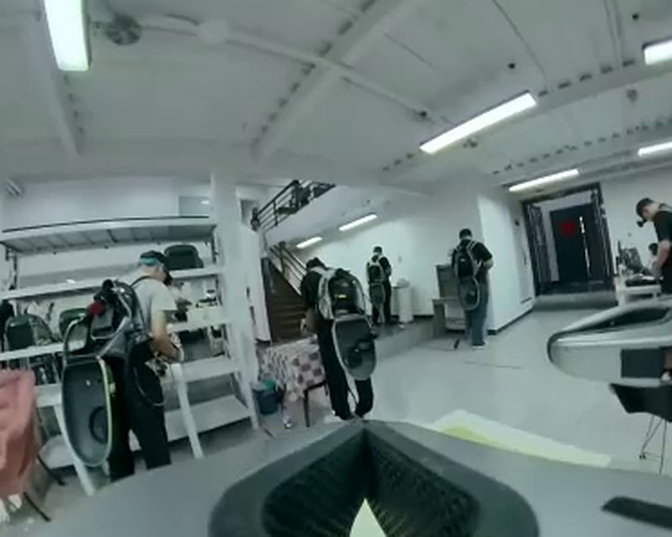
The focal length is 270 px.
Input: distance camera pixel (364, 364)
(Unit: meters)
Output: 1.84 m.
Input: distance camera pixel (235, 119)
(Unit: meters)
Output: 2.43 m.
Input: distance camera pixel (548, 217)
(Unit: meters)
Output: 5.40 m.
